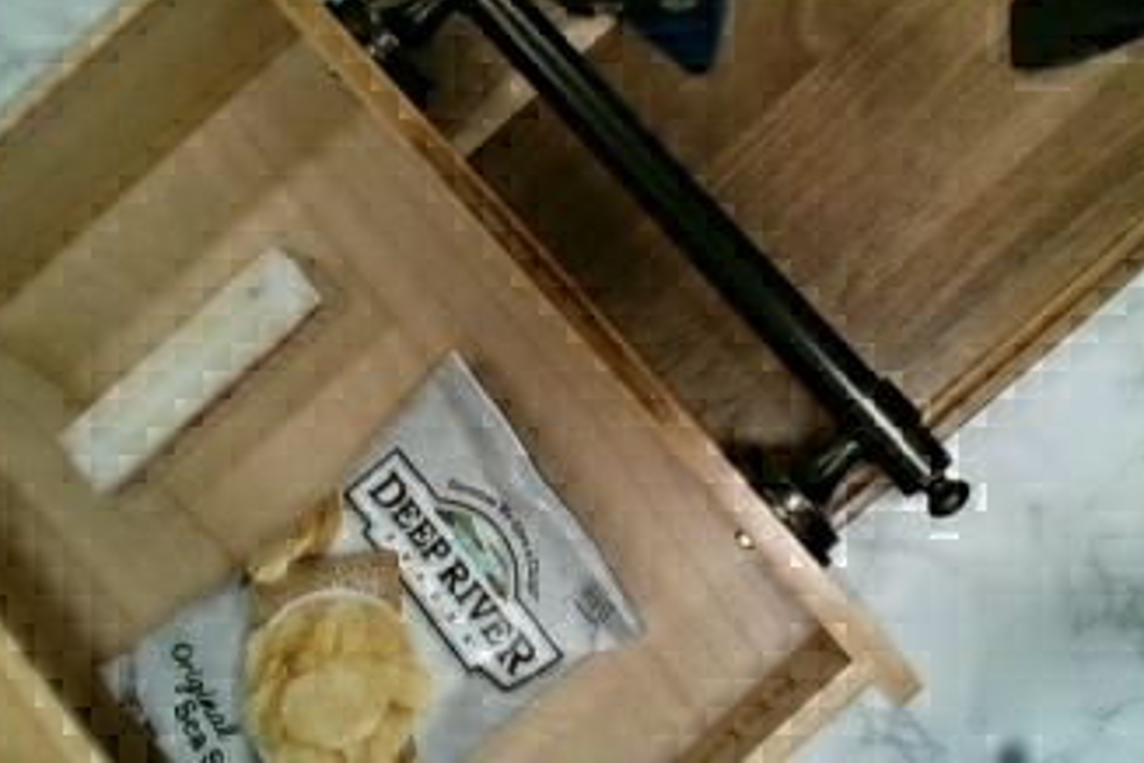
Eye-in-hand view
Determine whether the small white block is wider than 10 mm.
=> Yep.
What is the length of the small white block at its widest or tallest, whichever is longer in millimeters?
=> 113
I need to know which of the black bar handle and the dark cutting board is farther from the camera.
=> dark cutting board
